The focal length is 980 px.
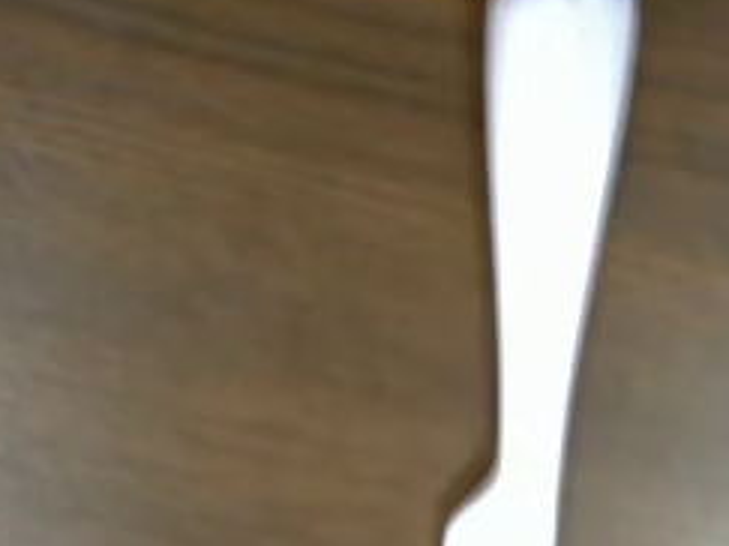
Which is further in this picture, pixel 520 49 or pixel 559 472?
pixel 559 472

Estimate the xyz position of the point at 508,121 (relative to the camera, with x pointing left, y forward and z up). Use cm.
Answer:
(-2.3, 15.8, 2.4)

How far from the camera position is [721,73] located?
0.517 feet

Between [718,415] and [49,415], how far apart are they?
0.128 meters

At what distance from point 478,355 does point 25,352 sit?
0.277ft

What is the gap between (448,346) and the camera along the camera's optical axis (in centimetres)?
17.8

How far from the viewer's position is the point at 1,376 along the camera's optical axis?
18.7cm

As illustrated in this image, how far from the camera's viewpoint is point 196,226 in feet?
0.570

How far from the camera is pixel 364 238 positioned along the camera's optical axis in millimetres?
172

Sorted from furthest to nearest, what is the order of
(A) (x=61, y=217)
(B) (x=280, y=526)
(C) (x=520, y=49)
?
(B) (x=280, y=526), (A) (x=61, y=217), (C) (x=520, y=49)

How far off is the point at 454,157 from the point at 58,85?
6.6cm

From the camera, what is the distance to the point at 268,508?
194 mm

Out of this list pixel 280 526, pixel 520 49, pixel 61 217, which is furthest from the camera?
pixel 280 526

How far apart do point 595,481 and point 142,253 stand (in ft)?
0.314

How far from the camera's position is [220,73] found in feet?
0.538

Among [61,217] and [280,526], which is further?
[280,526]

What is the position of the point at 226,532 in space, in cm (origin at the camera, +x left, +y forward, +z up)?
(2.8, 19.7, -5.3)

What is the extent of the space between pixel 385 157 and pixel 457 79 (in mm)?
17

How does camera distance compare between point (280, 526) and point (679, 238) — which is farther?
point (280, 526)

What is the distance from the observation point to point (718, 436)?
0.181 meters

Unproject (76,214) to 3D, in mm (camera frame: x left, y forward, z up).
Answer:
(50, 175, 10)

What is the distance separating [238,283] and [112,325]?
25 mm

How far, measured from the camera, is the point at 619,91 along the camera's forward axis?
0.514ft
